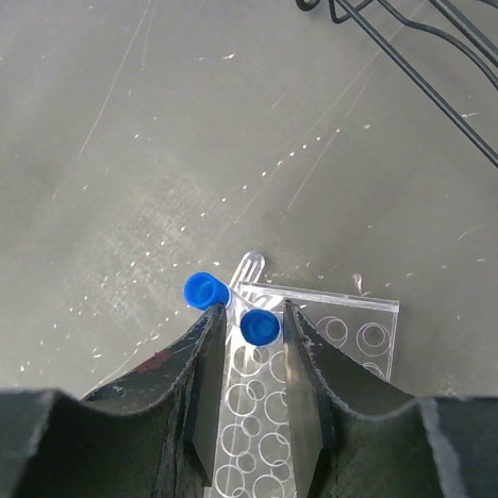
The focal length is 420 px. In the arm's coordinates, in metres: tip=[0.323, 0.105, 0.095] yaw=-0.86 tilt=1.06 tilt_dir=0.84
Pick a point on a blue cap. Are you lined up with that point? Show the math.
Blue cap: pixel (259, 325)
Going straight down, the gripper lands at: (254, 315)
Error right in the image ≈ 0.002 m
Error up in the image ≈ -0.003 m
Image right, in the arm's axes = (cos(yaw), sin(yaw)) = (cos(-0.86), sin(-0.86)) = (0.652, -0.758)
Image up, in the arm's axes = (-sin(yaw), cos(yaw)) = (0.758, 0.652)
Move = error right · image right + error up · image up = 0.002 · (0.652, -0.758) + (-0.003) · (0.758, 0.652) = (-0.001, -0.003) m
Goal = tip + move = (0.323, 0.105) + (-0.001, -0.003) = (0.322, 0.102) m
Distance to move = √((-0.001)² + (-0.003)²) = 0.003 m
Lined up (within 0.02 m)? 0.003 < 0.02, so yes
